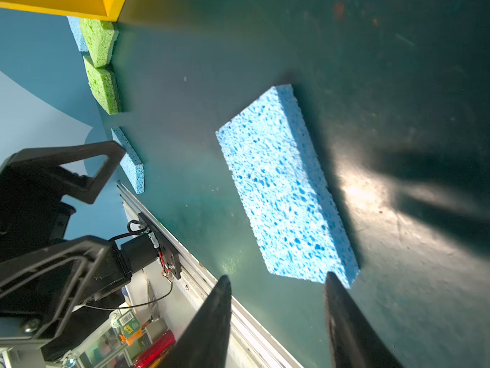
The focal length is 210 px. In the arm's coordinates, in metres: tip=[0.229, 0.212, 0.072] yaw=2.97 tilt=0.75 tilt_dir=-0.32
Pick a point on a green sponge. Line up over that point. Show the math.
Green sponge: at (99, 31)
Going straight down, the gripper lands at: (321, 235)
Gap right in the image ~ -0.372 m
Gap up in the image ~ 0.139 m
Image right, in the arm's axes = (cos(yaw), sin(yaw)) = (cos(2.97), sin(2.97)) = (-0.985, 0.171)
Image up, in the arm's axes = (-sin(yaw), cos(yaw)) = (-0.171, -0.985)
Move = gap right * image right + gap up * image up = -0.372 * (-0.985, 0.171) + 0.139 * (-0.171, -0.985) = (0.343, -0.201) m
Goal = tip + move = (0.229, 0.212) + (0.343, -0.201) = (0.572, 0.011) m
Length of the move = sqrt(0.343**2 + (-0.201)**2) = 0.398 m
Already lined up (within 0.02 m)? 0.398 >= 0.02, so no
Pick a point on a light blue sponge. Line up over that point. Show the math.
Light blue sponge: at (264, 139)
Going straight down, the gripper lands at: (321, 235)
Gap right in the image ~ -0.046 m
Gap up in the image ~ 0.046 m
Image right, in the arm's axes = (cos(yaw), sin(yaw)) = (cos(2.97), sin(2.97)) = (-0.985, 0.171)
Image up, in the arm's axes = (-sin(yaw), cos(yaw)) = (-0.171, -0.985)
Move = gap right * image right + gap up * image up = -0.046 * (-0.985, 0.171) + 0.046 * (-0.171, -0.985) = (0.037, -0.053) m
Goal = tip + move = (0.229, 0.212) + (0.037, -0.053) = (0.266, 0.159) m
Length of the move = sqrt(0.037**2 + (-0.053)**2) = 0.065 m
Already lined up (within 0.02 m)? 0.065 >= 0.02, so no
